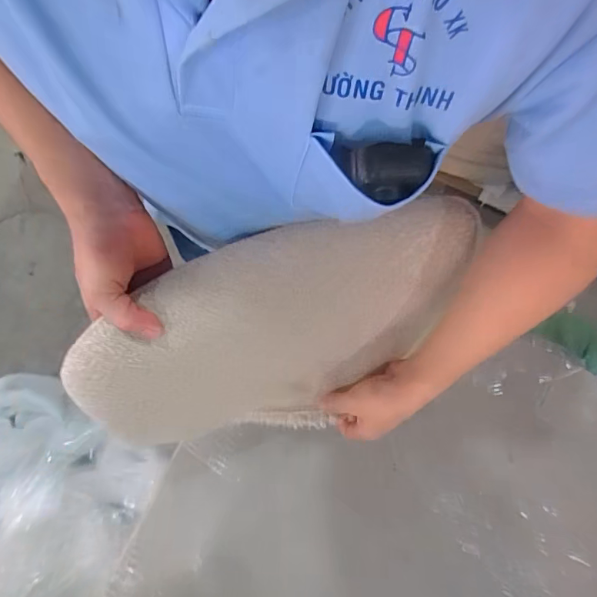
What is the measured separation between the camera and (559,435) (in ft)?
2.003

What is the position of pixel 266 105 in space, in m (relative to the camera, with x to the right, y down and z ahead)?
(-0.018, -0.107, 0.247)

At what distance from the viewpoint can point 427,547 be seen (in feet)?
1.920

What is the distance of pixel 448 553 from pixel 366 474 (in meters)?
0.141

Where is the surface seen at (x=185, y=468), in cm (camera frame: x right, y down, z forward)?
(-15.5, 23.4, 61.6)

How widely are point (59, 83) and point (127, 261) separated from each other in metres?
0.161

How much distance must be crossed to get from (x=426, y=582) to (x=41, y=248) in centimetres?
137.6

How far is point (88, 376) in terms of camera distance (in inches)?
15.77

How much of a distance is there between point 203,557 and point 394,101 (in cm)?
59.8

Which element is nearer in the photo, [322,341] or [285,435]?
[322,341]

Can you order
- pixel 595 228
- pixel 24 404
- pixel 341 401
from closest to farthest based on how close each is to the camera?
pixel 595 228 < pixel 341 401 < pixel 24 404

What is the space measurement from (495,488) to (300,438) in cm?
26.9

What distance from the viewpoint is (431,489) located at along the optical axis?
600 mm

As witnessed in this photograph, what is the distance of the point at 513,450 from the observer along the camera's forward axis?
60.6 centimetres

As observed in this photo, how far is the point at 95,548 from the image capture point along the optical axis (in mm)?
719

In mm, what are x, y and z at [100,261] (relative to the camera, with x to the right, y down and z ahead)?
(-166, -31, 375)

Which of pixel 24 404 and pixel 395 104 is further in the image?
pixel 24 404

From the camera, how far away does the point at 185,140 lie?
0.935 feet

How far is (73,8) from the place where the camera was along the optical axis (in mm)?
217

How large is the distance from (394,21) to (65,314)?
140.9cm

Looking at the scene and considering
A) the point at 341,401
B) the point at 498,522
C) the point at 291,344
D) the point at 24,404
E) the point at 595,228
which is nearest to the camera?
the point at 595,228

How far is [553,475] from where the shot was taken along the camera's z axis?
23.69 inches

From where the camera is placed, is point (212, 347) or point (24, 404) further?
point (24, 404)
